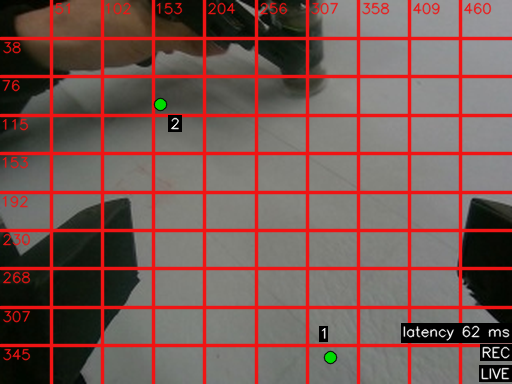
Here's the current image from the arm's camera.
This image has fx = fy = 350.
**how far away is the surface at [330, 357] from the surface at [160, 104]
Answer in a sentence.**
The surface at [160, 104] and the surface at [330, 357] sit about 26.2cm from each other.

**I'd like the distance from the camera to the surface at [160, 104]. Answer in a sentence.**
The surface at [160, 104] has a depth from the camera of 33.2cm.

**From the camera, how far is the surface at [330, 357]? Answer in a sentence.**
In camera coordinates, the surface at [330, 357] has a depth of 18.3cm.

